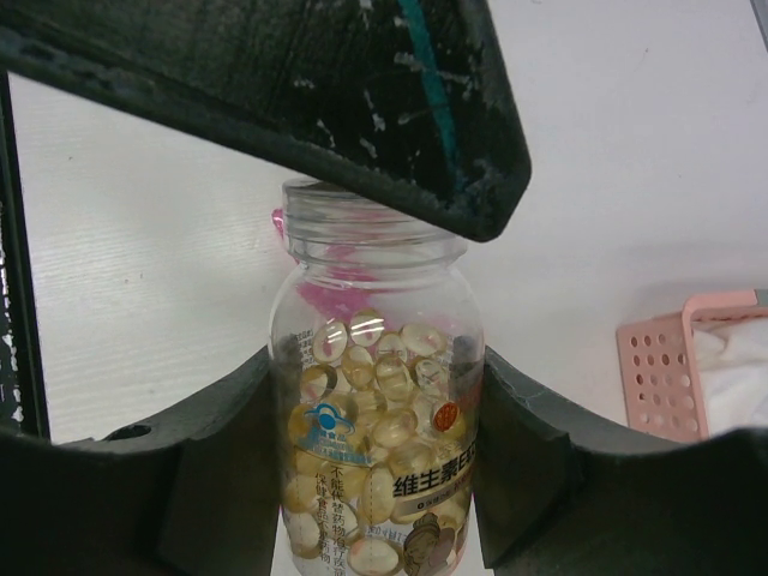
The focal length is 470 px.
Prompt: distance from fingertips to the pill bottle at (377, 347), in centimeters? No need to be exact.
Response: 6cm

